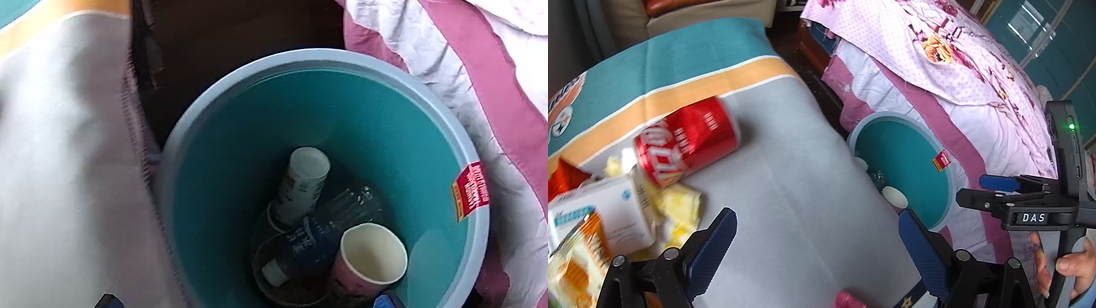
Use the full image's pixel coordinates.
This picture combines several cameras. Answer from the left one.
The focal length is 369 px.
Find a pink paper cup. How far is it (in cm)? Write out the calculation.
Position in the image: (367, 265)
Endpoints: (358, 305), (382, 226)
Apparent size = sqrt((382 - 358)^2 + (305 - 226)^2) = 83 px
True size: about 8.8 cm
Distance from the camera = focal length * true size / apparent size = 369 * 8.8 / 83 = 39.1 cm
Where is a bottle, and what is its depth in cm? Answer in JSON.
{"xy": [297, 252], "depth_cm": 40.6}
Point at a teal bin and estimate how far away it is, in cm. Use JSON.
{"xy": [196, 152], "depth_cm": 28.1}
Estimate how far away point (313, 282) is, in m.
0.410
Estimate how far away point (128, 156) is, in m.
0.229
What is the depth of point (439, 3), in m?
0.265
